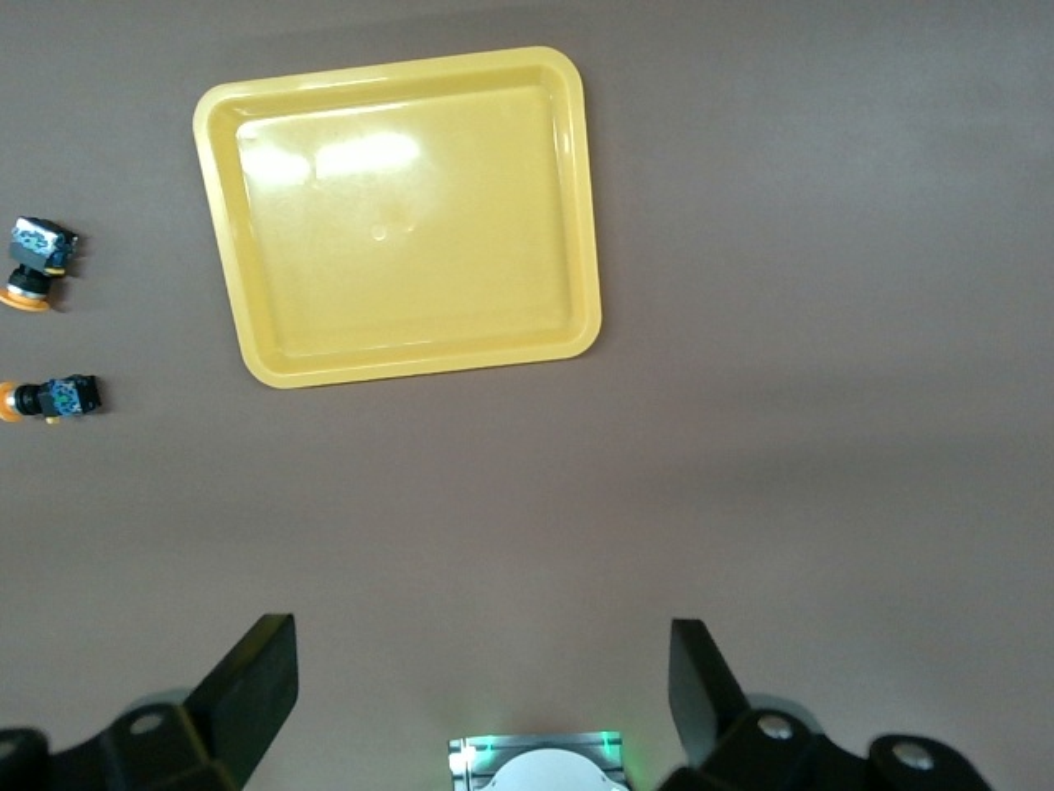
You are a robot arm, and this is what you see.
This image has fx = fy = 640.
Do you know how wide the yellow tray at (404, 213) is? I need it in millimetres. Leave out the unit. 336
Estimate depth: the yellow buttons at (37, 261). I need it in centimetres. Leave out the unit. 56.5
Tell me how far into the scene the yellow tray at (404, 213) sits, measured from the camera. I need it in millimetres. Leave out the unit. 587
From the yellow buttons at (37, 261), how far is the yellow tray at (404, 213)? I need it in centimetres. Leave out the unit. 33.0
